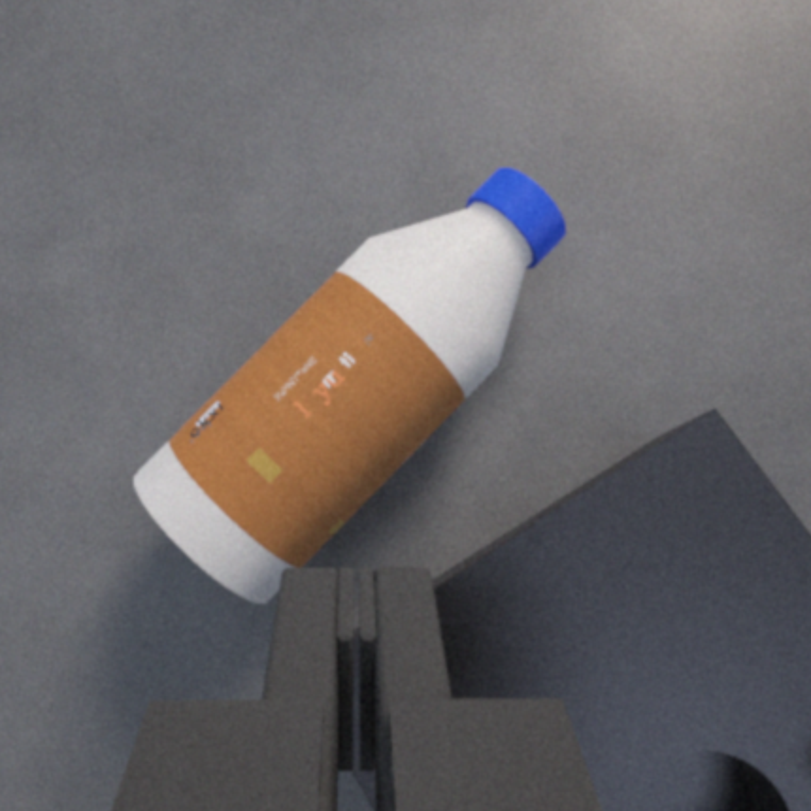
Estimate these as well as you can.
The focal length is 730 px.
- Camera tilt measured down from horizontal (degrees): 79
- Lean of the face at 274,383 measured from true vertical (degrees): 69
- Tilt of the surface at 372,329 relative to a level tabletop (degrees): 0
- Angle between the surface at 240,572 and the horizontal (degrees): 45
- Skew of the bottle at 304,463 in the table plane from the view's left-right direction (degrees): 46
